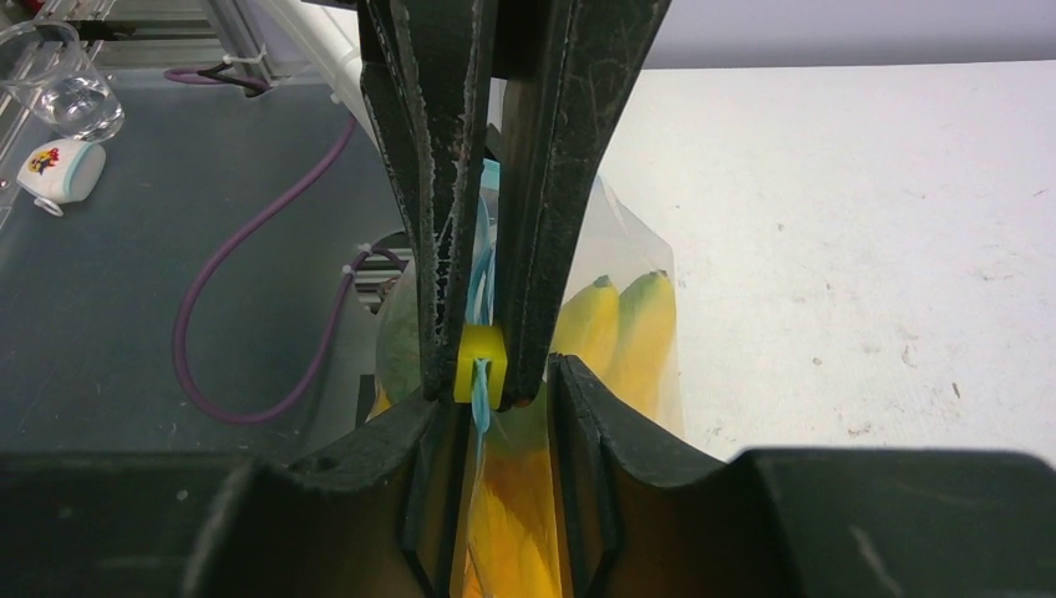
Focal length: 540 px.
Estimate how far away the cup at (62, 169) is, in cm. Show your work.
Real size ≈ 7.5 cm
Endpoints: (40, 206), (79, 141)
Size in pixels = √((79 − 40)² + (206 − 141)²) = 76 px
Depth = focal length × real size ÷ size in pixels = 540 × 7.5 ÷ 76 = 53.3 cm
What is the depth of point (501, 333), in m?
0.093
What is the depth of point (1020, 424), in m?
0.418
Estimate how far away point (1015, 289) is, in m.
0.476
